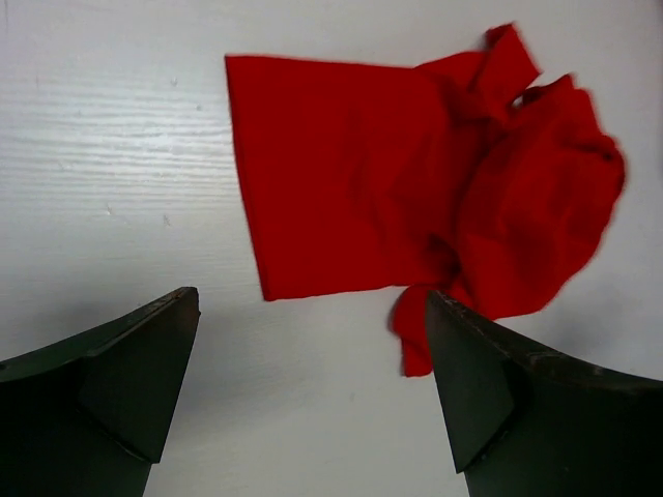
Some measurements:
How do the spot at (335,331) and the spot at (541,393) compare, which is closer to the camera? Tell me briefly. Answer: Going with the spot at (541,393).
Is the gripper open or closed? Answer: The gripper is open, with a wide gap between its two fingers.
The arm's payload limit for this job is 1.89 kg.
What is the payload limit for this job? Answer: 1.89 kg
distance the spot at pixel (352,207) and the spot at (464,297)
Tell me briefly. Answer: I'd say 0.109m.
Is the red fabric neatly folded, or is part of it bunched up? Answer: Part of it lies flat, but the right side is bunched up.
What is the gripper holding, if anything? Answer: The gripper isn't holding anything.
